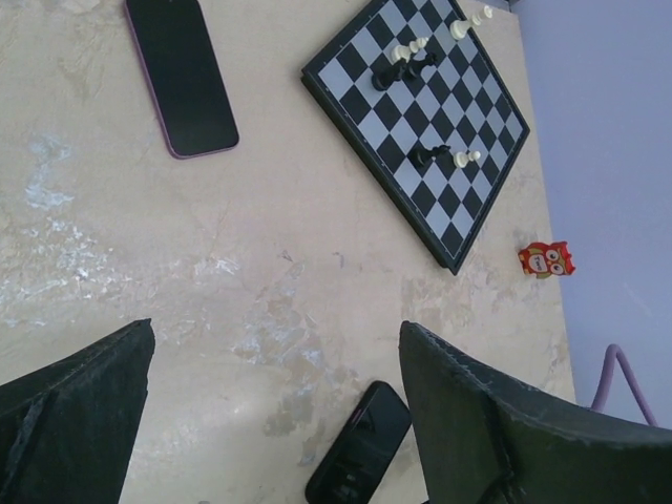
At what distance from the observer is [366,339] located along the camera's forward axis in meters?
0.514

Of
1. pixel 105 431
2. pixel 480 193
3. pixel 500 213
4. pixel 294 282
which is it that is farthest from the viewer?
pixel 500 213

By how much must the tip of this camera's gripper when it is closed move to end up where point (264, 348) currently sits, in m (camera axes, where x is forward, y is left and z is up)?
(0.284, 0.050, -0.067)

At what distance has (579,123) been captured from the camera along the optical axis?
0.773 m

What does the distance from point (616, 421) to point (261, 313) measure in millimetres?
377

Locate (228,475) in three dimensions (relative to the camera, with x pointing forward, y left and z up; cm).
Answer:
(39.5, 9.7, -20.0)

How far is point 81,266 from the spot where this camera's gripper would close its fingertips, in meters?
0.260

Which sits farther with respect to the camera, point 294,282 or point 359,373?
point 359,373

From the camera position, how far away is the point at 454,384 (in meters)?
0.099

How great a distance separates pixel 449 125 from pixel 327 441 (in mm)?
424

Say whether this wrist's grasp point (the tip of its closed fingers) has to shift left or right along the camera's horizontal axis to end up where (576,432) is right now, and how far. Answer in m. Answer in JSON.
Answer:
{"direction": "right", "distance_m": 0.053}

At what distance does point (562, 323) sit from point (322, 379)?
1.687ft

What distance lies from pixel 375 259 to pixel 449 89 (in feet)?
0.874

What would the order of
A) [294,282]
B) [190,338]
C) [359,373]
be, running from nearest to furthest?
[190,338], [294,282], [359,373]

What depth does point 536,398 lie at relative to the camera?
0.284ft

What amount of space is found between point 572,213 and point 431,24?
406 mm

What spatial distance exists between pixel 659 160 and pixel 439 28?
382mm

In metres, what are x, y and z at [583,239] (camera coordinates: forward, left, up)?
(0.786, -0.412, 0.020)

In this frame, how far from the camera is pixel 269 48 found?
0.466 meters

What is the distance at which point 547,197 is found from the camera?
80.6 cm

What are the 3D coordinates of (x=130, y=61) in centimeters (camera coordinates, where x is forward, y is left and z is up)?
(37.4, 17.7, 16.4)

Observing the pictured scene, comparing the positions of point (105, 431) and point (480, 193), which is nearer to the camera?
point (105, 431)

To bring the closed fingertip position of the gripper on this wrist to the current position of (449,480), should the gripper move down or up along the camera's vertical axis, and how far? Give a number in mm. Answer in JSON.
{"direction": "down", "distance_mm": 25}

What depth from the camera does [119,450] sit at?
0.114 m

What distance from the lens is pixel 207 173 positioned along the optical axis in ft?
1.343

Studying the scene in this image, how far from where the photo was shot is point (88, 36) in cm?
35.4

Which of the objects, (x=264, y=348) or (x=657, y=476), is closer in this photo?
(x=657, y=476)
